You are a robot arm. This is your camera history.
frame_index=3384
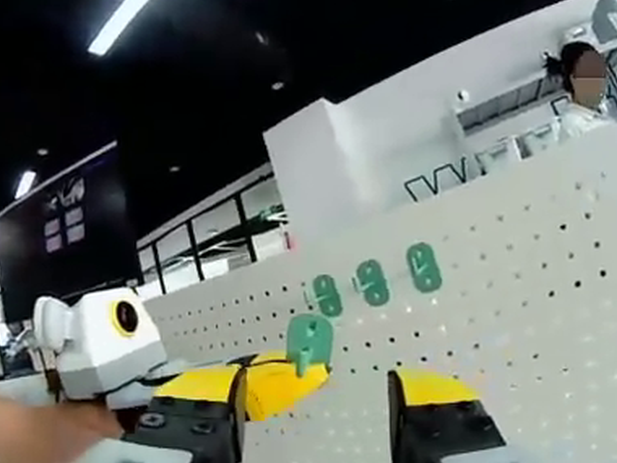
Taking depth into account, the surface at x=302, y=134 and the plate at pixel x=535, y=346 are 2991 millimetres apart.
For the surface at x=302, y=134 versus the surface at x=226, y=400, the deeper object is the surface at x=302, y=134.
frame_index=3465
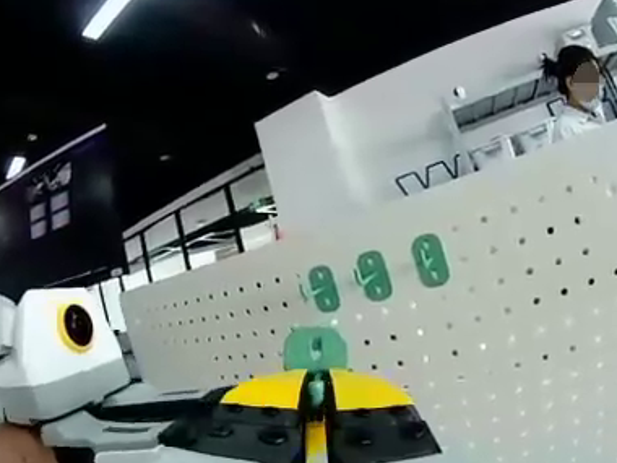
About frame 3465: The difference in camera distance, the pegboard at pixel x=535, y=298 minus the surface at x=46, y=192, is -440 millimetres.
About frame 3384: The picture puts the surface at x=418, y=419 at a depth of 77 millimetres.
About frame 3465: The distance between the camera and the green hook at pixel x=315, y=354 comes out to 125 millimetres.
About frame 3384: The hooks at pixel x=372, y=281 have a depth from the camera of 321 millimetres.
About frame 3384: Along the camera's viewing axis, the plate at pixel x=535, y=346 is 242 millimetres out.
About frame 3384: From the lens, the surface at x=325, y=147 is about 2935 millimetres away.
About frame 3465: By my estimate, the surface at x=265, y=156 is 3185 millimetres from the camera.
